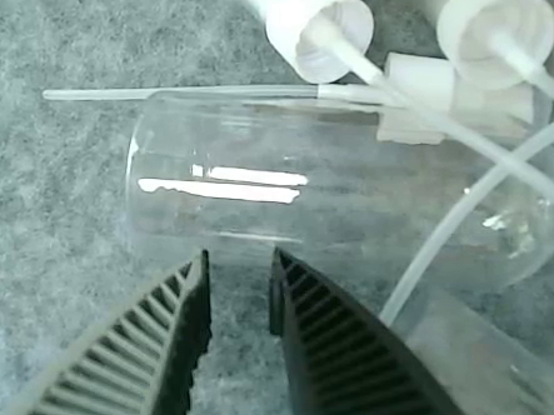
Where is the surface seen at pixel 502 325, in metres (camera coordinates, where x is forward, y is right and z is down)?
(0.137, 0.054, 0.028)

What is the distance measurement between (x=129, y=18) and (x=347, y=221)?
86mm

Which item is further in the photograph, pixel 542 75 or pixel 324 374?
pixel 542 75

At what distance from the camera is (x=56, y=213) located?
0.500ft

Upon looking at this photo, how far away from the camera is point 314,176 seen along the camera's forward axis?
0.14m

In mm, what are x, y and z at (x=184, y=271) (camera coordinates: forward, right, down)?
(125, -21, 14)

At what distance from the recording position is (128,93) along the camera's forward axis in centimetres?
15.7

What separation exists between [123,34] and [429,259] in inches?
4.12

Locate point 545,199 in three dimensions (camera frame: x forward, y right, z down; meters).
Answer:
(0.133, 0.063, -0.002)

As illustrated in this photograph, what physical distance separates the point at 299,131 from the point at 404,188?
1.16 inches

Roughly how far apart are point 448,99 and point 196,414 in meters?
0.10

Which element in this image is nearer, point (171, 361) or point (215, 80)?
point (171, 361)

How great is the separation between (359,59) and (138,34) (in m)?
0.07

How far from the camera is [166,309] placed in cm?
11.1

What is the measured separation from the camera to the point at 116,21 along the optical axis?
0.16 meters

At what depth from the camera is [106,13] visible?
0.535 feet

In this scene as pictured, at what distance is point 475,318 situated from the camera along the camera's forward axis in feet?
0.45

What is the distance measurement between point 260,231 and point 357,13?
57 mm

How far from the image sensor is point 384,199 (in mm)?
137

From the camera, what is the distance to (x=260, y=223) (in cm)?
14.2

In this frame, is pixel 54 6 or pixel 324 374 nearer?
pixel 324 374
